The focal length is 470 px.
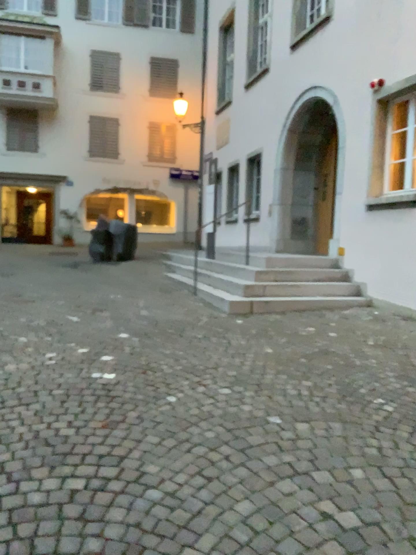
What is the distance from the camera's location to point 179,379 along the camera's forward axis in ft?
11.8

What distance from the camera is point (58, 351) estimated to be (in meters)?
4.15

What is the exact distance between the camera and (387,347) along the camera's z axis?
14.7 ft

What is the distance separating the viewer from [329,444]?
2.65 metres

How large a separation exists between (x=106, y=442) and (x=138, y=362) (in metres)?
1.33

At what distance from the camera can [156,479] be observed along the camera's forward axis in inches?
90.4

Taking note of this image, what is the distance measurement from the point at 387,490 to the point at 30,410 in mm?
2156

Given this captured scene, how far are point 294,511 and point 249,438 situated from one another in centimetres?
66

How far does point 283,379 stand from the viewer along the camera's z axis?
363 cm

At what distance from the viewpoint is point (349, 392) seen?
340 centimetres

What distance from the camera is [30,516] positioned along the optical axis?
6.56 feet

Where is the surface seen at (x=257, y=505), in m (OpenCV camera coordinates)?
(0.23, 1.06, 2.12)

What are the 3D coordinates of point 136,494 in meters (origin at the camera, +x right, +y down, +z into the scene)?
(-0.33, 1.04, 2.18)

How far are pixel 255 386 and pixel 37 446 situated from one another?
1.60m

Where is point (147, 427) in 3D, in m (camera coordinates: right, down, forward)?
(-0.36, 0.94, 2.81)

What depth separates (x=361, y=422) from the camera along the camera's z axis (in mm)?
2934
